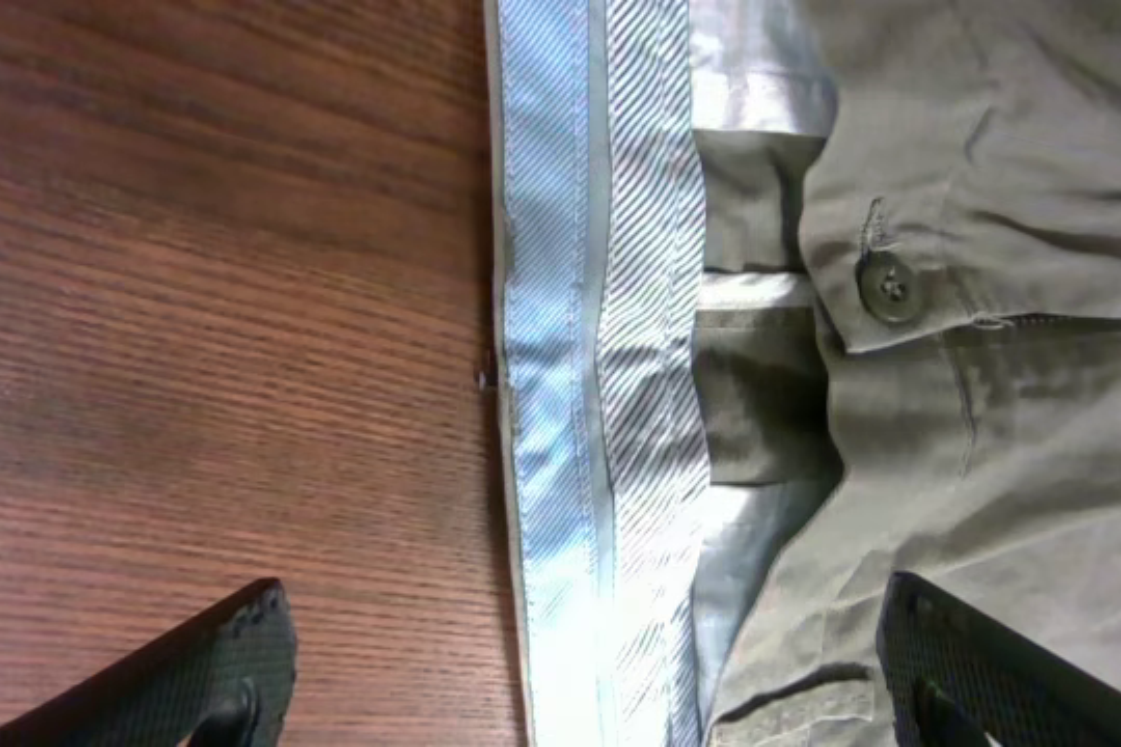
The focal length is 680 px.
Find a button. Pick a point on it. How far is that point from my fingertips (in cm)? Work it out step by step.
Where the fingertips would meet: at (586, 613), depth ≈ 9.5 cm
Button: at (887, 281), depth ≈ 15.9 cm
Ahead = object depth − fingertip depth = 15.9 − 9.5 = 6.4 cm
Right of the fingertips ≈ 7.1 cm
Down from the fingertips ≈ -5.6 cm
Total distance = √(ahead² + right² + down²) = √(6.4² + 7.1² + (-5.6)²) = 11.1 cm
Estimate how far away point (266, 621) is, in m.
0.09
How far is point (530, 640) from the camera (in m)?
0.14
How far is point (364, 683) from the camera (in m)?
0.13
